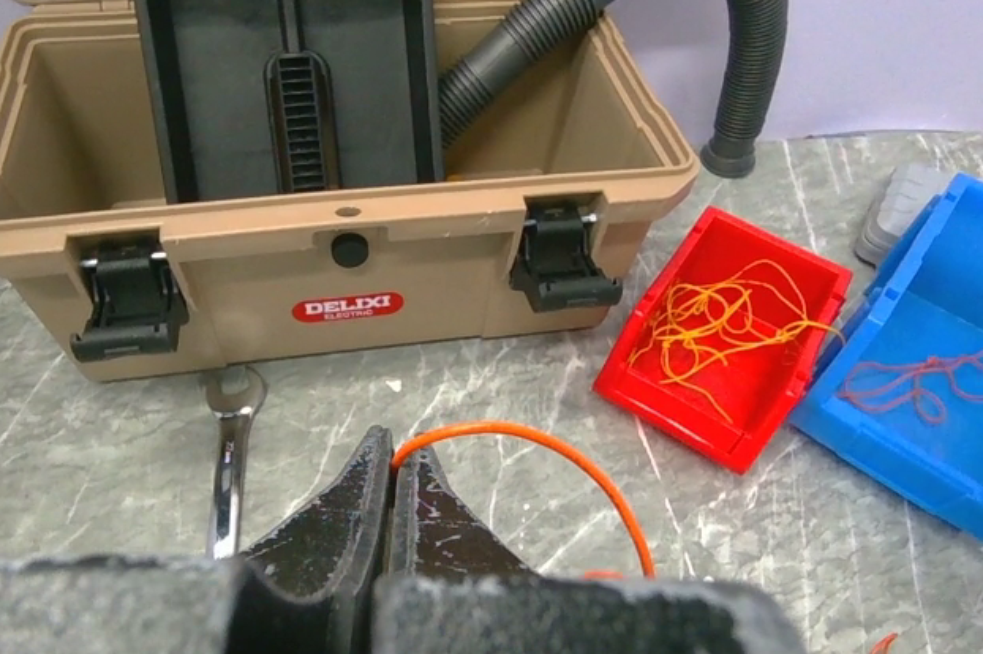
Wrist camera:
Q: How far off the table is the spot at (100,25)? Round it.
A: 7 in
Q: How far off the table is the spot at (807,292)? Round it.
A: 2 in
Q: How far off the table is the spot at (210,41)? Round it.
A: 7 in
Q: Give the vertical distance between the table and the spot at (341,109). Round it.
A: 5 in
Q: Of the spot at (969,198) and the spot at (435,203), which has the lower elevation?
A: the spot at (969,198)
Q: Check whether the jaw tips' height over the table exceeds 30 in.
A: no
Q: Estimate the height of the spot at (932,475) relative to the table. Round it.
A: 2 in
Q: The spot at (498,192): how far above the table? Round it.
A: 7 in
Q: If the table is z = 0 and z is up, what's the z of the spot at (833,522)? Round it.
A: 0 in
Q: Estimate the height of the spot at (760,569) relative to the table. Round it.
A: 0 in
